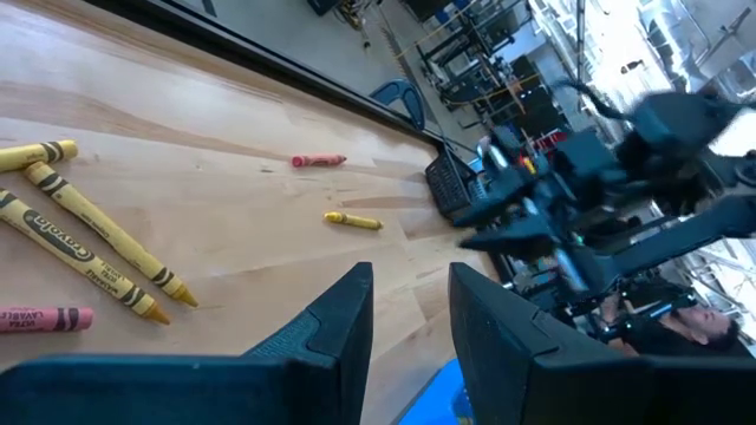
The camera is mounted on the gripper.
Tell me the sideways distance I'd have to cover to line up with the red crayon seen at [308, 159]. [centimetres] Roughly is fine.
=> Something like 8 cm to the left.
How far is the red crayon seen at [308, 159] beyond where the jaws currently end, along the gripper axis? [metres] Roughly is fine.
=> About 0.25 m along the axis.
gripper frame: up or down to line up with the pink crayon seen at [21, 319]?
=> Move the gripper down.
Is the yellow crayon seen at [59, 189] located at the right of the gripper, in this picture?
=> no
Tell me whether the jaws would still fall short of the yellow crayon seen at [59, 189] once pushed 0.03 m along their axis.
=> yes
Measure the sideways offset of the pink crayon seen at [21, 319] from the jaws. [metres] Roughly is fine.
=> My estimate is 0.14 m to the left.
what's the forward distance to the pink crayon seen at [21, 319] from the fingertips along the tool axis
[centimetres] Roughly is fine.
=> 2 cm in the pointing direction.
